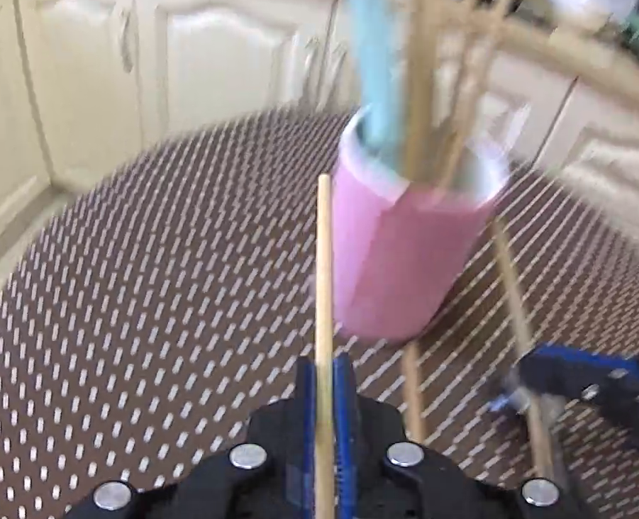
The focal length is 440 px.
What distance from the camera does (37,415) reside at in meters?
0.186

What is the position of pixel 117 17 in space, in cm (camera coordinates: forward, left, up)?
(72.3, 41.1, 49.4)

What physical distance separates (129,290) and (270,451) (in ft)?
0.639

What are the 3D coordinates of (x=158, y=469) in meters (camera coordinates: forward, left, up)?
(0.184, 0.078, -0.101)

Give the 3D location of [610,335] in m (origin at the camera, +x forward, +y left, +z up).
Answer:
(0.283, -0.226, -0.059)

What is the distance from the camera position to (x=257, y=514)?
6.9 centimetres

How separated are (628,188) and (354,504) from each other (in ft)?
2.696

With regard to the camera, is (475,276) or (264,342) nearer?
(264,342)

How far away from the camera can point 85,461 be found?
0.581ft

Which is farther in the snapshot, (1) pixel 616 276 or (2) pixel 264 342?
(1) pixel 616 276

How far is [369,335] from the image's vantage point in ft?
0.827

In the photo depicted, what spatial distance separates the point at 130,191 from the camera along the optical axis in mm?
303

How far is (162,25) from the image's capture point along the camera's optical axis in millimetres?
720

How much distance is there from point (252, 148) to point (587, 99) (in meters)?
0.558

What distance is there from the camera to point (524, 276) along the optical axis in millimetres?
308

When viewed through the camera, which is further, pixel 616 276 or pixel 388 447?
pixel 616 276

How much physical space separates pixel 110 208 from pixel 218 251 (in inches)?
3.58

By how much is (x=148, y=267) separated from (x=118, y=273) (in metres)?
0.020

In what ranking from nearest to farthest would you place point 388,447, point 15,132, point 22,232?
point 388,447 < point 15,132 < point 22,232

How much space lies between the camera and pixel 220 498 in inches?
2.66

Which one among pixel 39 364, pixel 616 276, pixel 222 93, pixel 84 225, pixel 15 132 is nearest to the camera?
pixel 39 364

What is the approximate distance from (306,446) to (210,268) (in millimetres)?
196

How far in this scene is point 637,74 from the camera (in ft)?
1.927
